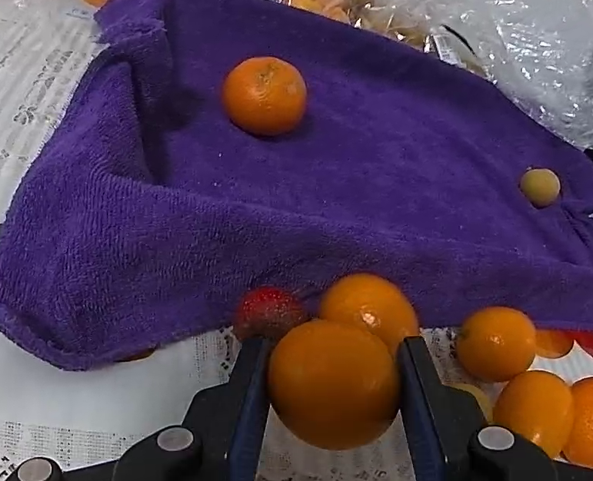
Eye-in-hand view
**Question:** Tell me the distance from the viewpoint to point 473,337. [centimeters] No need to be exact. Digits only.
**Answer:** 17

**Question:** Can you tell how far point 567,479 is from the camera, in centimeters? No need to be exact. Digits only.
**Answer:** 7

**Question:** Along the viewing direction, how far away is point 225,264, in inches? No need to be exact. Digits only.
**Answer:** 6

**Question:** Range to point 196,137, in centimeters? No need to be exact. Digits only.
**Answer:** 21

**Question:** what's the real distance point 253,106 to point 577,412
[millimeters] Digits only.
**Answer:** 192

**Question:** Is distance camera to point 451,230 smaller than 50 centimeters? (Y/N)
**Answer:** Y.

